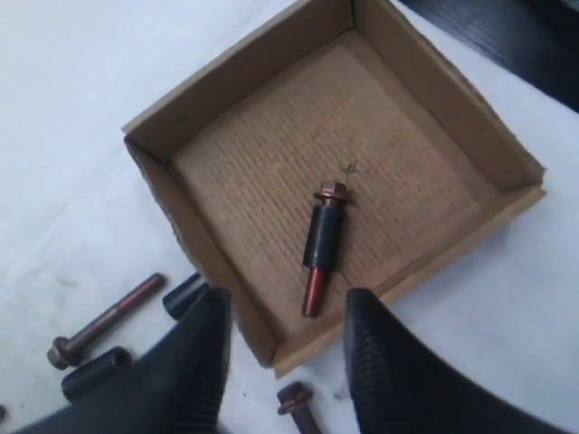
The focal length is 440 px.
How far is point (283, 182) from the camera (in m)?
0.264
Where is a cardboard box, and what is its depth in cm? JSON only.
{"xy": [235, 87], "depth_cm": 26.1}
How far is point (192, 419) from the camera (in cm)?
7.6
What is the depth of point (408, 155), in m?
0.256
